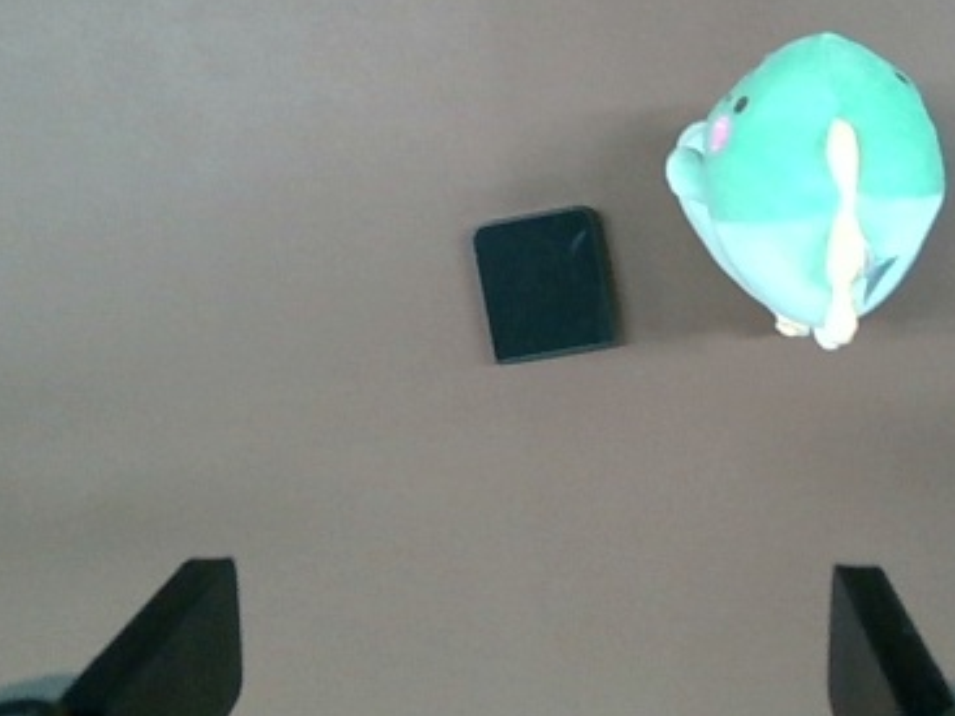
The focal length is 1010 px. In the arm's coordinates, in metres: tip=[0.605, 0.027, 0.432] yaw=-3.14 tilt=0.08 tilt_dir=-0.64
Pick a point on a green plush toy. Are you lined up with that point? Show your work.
Green plush toy: pixel (807, 180)
Where the gripper would land: (630, 271)
Gap right in the picture ≈ 0.078 m
Gap up in the picture ≈ 0.058 m
Picture right, in the arm's axes = (cos(yaw), sin(yaw)) = (cos(-3.14), sin(-3.14)) = (-1.000, -0.002)
Picture up, in the arm's axes = (-sin(yaw), cos(yaw)) = (0.002, -1.000)
Move = gap right × picture right + gap up × picture up = 0.078 × (-1.000, -0.002) + 0.058 × (0.002, -1.000) = (-0.078, -0.058) m
Target = tip + move = (0.605, 0.027) + (-0.078, -0.058) = (0.527, -0.031) m
Distance to move = √((-0.078)² + (-0.058)²) = 0.097 m
Lined up (within 0.02 m)? 0.097 ≥ 0.02, so no
